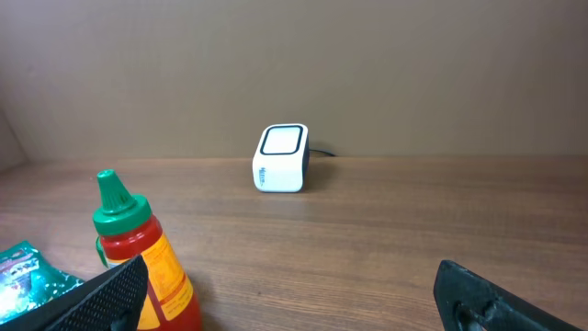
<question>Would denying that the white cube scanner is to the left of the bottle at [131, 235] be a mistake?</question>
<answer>no</answer>
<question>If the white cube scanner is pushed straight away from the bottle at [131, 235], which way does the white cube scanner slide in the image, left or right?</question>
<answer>right</answer>
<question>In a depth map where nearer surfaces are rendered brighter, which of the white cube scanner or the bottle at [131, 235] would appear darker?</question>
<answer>the white cube scanner</answer>
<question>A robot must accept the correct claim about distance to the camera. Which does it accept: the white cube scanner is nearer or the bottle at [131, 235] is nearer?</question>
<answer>the bottle is nearer</answer>
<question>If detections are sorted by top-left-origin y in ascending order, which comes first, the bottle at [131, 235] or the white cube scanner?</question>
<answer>the white cube scanner</answer>
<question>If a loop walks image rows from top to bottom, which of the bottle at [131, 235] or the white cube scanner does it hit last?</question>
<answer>the bottle</answer>
